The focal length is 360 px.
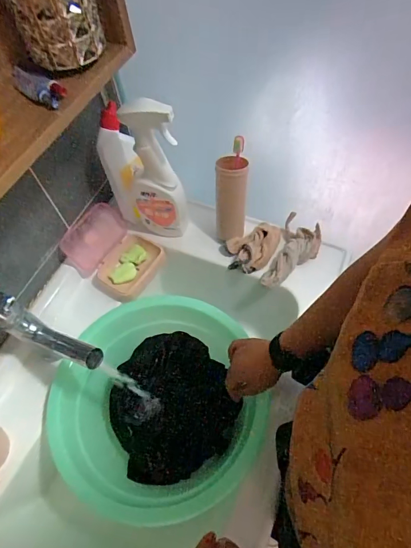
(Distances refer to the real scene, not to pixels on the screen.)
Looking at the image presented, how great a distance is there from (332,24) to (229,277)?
0.422 metres

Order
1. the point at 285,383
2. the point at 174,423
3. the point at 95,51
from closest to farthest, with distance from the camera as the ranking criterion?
the point at 95,51, the point at 285,383, the point at 174,423

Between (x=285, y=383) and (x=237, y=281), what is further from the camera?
(x=237, y=281)

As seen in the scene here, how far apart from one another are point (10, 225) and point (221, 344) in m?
0.399

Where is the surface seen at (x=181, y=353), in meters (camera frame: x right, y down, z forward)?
(-0.046, 0.151, 0.688)

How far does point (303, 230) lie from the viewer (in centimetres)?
68.6

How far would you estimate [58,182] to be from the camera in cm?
64.2

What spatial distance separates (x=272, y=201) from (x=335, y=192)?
11.5 centimetres

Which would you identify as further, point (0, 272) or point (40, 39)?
point (0, 272)

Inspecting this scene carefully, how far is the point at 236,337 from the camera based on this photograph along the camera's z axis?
0.611 meters

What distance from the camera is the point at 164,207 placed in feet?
2.156

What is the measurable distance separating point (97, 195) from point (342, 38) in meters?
0.470

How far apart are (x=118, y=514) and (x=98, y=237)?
46.4cm

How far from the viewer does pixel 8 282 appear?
1.898 ft

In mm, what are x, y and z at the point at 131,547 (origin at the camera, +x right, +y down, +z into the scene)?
(-122, 456, 606)

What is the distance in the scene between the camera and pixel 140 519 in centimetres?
47.5

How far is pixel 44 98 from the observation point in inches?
16.42

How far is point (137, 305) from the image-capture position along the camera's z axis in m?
0.650

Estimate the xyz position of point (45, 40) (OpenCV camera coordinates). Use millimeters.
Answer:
(-180, -263, 410)

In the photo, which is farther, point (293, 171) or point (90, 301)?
point (90, 301)

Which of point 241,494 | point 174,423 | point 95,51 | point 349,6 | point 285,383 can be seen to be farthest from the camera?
point 174,423

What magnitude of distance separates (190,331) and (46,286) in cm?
28.0

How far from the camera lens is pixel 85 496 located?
490 mm
